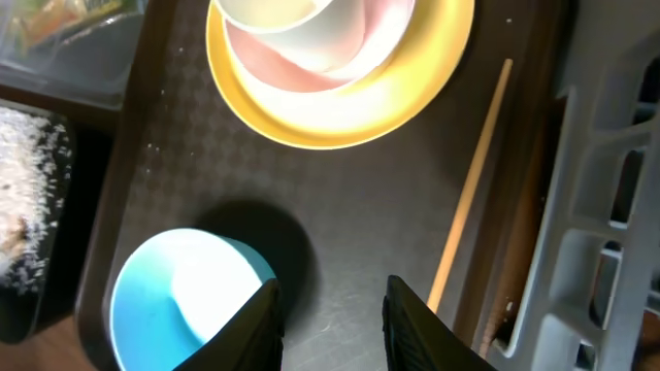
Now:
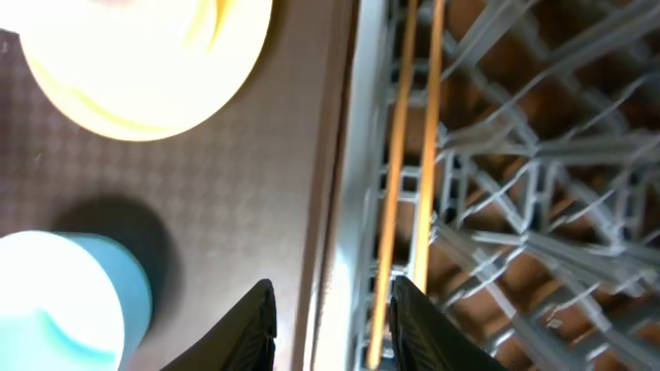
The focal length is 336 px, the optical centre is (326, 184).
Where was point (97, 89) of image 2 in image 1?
[264, 95]
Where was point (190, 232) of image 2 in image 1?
[334, 252]
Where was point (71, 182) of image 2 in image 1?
[220, 182]
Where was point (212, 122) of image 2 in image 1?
[377, 141]
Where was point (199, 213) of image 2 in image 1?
[348, 234]
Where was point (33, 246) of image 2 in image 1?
[188, 242]
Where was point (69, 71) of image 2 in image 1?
[241, 75]
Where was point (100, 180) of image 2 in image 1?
[249, 185]
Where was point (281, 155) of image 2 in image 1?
[449, 186]
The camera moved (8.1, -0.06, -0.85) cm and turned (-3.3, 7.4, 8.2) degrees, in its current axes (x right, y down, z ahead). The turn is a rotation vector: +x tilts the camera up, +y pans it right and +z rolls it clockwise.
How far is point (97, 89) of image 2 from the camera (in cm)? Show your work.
Match in image 1: (264, 95)
Lens distortion: small
Without the rotation = (264, 95) rotated by (3.3, -7.4, -8.2) degrees = (202, 84)
Shift in x = 202 − 97 = 105 px
Pixels from centre = 202 − 326 = -124 px
Depth = (focal length × move right − pixels from centre × move ahead) / shift = (336 × 8.1 − (-124) × (-0.85)) / 105 = (2721.6 − 105.4) / 105 = 2616.2 / 105 = 24.9 cm
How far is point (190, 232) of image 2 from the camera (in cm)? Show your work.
Match in image 1: (334, 252)
Lens distortion: small
Without the rotation = (334, 252) rotated by (3.3, -7.4, -8.2) degrees = (299, 234)
Shift in x = 299 − 190 = 109 px
Pixels from centre = 299 − 326 = -27 px
Depth = (focal length × move right − pixels from centre × move ahead) / shift = (336 × 8.1 − (-27) × (-0.85)) / 109 = (2721.6 − 22.95) / 109 = 2698.65 / 109 = 24.8 cm
